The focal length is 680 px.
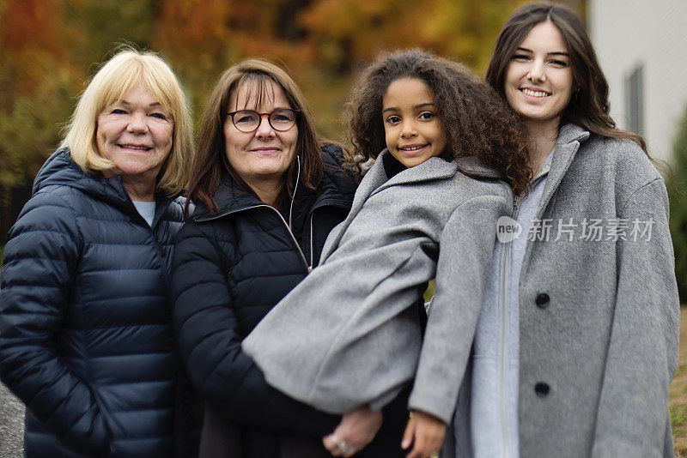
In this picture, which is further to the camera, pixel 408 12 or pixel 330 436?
pixel 408 12

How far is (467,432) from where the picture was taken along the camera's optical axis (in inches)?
90.0

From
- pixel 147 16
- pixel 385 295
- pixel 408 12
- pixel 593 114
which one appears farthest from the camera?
pixel 408 12

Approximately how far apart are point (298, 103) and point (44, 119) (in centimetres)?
719

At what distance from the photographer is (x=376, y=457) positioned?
2311 millimetres

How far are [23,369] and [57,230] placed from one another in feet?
1.54

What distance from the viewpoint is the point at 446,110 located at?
243 cm

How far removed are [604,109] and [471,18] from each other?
1383 cm

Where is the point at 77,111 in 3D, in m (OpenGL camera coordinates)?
(-1.04, 0.46, -2.69)

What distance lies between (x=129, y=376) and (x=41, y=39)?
8.32 m

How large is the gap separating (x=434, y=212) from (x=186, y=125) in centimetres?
120

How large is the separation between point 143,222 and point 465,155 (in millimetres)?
1211

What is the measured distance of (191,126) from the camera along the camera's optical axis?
299 cm

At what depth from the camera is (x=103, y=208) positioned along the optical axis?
249 cm

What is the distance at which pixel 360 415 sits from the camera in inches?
81.4

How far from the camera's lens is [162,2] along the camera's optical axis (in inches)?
424

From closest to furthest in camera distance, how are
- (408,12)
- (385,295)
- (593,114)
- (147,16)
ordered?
(385,295) < (593,114) < (147,16) < (408,12)

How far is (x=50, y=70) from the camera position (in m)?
9.11

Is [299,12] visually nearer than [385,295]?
No

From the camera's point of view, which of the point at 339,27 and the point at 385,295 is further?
the point at 339,27

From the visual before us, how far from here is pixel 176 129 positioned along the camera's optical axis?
2785 mm

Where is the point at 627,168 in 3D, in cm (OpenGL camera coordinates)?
(93, 20, -225)

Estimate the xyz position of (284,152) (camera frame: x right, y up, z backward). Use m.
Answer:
(-0.22, 0.29, -2.59)
